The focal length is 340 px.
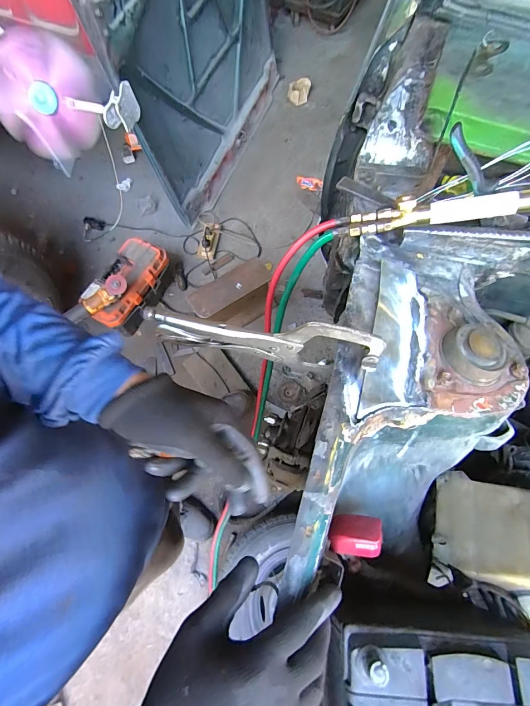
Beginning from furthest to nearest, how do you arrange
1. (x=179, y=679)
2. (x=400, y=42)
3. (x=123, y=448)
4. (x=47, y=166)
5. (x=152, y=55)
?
1. (x=47, y=166)
2. (x=152, y=55)
3. (x=400, y=42)
4. (x=123, y=448)
5. (x=179, y=679)

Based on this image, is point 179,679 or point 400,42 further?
point 400,42

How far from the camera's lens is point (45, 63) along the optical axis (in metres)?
1.04

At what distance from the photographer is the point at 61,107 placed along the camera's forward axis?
42.39 inches

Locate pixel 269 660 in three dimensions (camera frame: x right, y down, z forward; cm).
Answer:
(0.4, 23.8, 26.4)

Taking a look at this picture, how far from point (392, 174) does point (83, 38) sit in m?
1.28

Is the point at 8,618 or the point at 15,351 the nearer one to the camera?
the point at 8,618

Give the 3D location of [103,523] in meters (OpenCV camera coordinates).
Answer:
(-0.145, 0.153, 0.306)

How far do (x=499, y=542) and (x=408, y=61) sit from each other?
29.00 inches

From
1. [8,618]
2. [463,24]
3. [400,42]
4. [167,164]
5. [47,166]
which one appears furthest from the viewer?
[47,166]

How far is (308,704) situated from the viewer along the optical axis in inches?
10.89

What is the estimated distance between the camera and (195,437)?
293 millimetres

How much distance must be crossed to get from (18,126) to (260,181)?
1.07m

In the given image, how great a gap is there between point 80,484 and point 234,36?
2136 mm

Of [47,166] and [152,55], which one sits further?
[47,166]

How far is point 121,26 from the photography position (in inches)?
41.09

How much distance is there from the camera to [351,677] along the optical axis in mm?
315

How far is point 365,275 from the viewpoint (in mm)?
465

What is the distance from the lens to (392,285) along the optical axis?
44.9 cm

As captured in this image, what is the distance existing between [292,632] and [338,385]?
0.748 ft

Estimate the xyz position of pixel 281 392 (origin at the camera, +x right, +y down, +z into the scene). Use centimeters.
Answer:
(7.0, 16.8, 144.5)

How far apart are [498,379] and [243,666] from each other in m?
0.39

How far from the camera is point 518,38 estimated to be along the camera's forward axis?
49.7 centimetres
